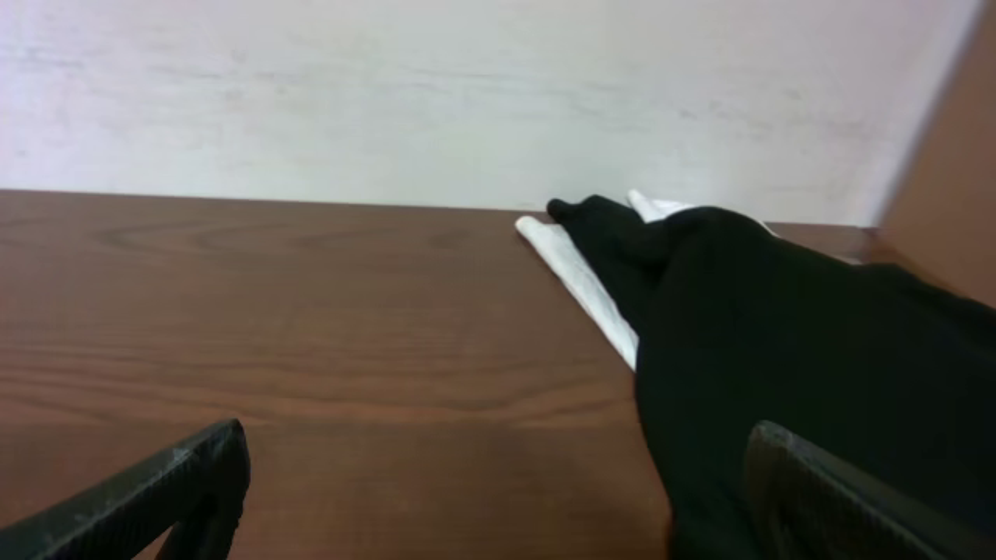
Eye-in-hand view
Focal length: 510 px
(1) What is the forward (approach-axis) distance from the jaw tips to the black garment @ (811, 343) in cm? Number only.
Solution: 24.6
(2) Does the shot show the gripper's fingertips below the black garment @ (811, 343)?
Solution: Yes
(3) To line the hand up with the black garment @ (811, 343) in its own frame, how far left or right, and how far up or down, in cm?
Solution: right 23.3, down 12.6
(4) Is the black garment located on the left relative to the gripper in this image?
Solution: No
